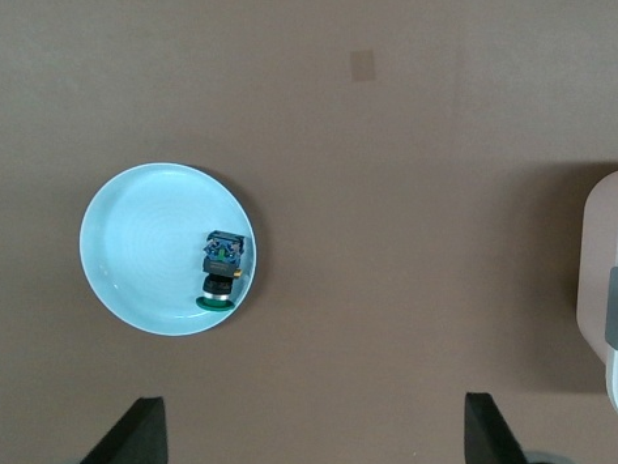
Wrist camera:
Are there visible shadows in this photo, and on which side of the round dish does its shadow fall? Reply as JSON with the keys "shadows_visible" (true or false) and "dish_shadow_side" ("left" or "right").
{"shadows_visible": true, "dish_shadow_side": "right"}
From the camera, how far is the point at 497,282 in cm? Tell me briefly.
I'd estimate 53.0 cm.
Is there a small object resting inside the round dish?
Yes, a small dark object is resting inside it.
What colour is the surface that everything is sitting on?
The surface is a greyish brown.
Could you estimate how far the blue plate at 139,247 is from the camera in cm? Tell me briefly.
56.0 cm from the camera.
